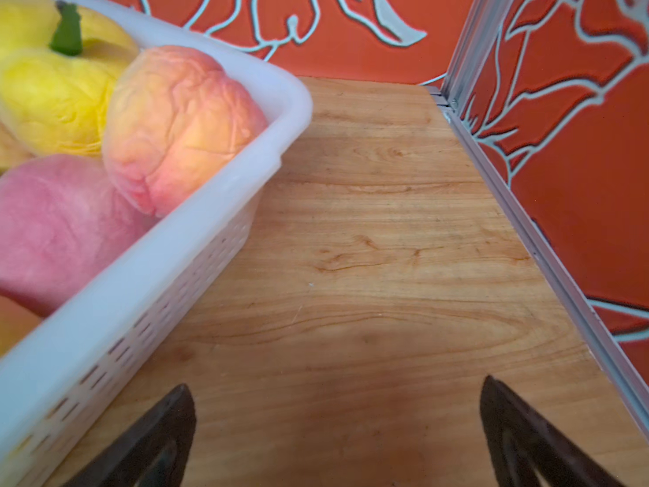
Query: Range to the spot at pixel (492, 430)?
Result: 3.7 inches
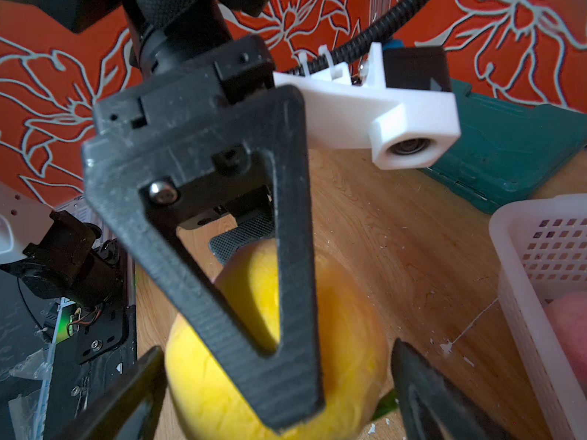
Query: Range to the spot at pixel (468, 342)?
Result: 11.1 inches
